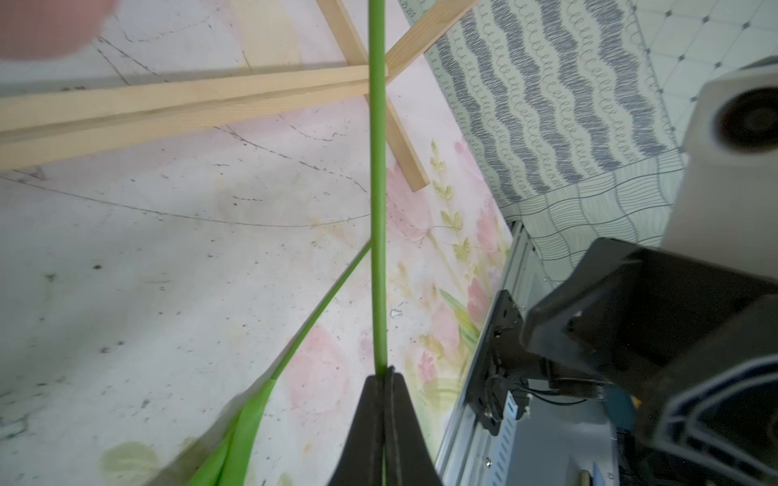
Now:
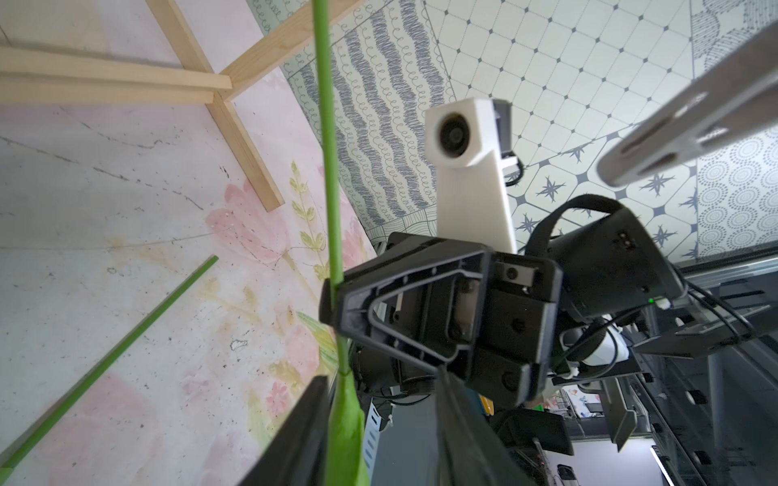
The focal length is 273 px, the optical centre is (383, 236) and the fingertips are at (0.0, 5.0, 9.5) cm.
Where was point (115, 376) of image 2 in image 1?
[321, 327]
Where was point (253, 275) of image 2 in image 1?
[404, 251]
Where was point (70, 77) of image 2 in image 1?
[282, 90]
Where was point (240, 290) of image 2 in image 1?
[395, 265]
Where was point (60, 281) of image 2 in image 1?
[287, 250]
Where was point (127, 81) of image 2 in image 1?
[320, 85]
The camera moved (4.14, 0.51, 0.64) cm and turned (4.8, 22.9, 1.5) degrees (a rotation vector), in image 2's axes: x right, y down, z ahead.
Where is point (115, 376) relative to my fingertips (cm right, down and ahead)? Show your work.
Same point in image 1: (321, 327)
Lens distortion: small
Without the rotation = (321, 327) rotated by (-4.8, -22.9, -1.5) degrees = (185, 379)
Disparity in x = 185 - 115 = 70 px
Pixels from centre = 185 - 383 = -198 px
Depth = (focal length * move right - pixels from centre * move ahead) / disparity = (273 * 4.14 - (-198) * 0.64) / 70 = (1130.22 - (-126.72)) / 70 = 1256.94 / 70 = 18.0 cm
Right of the camera ~ -17.7 cm
Down from the camera ~ 8.7 cm
Offset = (right, down, depth) - fingertips = (-17.7, 8.7, 18.0) - (0.0, 5.0, 9.5) = (-17.7, 3.7, 8.5) cm
Between the fingers? no
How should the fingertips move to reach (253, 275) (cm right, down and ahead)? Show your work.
Same point in image 1: (404, 251)
Lens distortion: small
Without the rotation = (404, 251) rotated by (-4.8, -22.9, -1.5) degrees = (292, 277)
Disparity in x = 292 - 253 = 39 px
Pixels from centre = 292 - 383 = -91 px
Depth = (focal length * move right - pixels from centre * move ahead) / disparity = (273 * 4.14 - (-91) * 0.64) / 39 = (1130.22 - (-58.24)) / 39 = 1188.46 / 39 = 30.5 cm
Right of the camera ~ -14.5 cm
Down from the camera ~ 4.0 cm
Offset = (right, down, depth) - fingertips = (-14.5, 4.0, 30.5) - (0.0, 5.0, 9.5) = (-14.5, -1.0, 21.0) cm
Between the fingers? no
